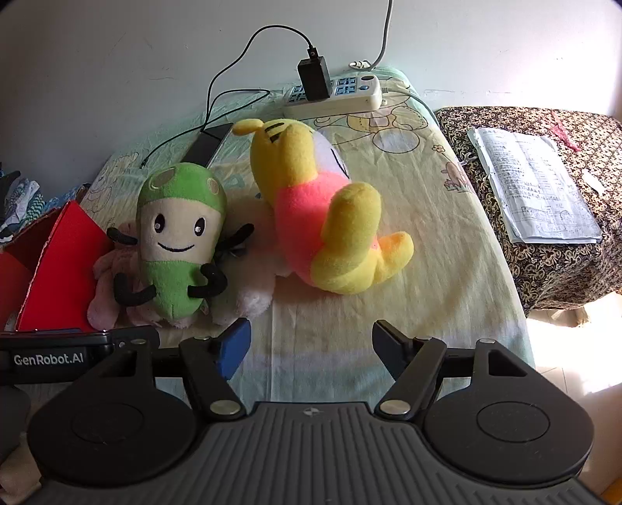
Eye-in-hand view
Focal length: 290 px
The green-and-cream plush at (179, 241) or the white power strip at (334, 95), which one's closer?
the green-and-cream plush
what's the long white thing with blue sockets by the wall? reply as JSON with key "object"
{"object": "power strip"}
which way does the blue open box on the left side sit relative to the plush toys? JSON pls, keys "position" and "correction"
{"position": "left of the plush toys", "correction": "the box is red, not blue"}
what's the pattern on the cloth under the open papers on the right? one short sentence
It has a dense, swirly dark and tan print.
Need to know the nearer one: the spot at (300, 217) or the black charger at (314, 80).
the spot at (300, 217)
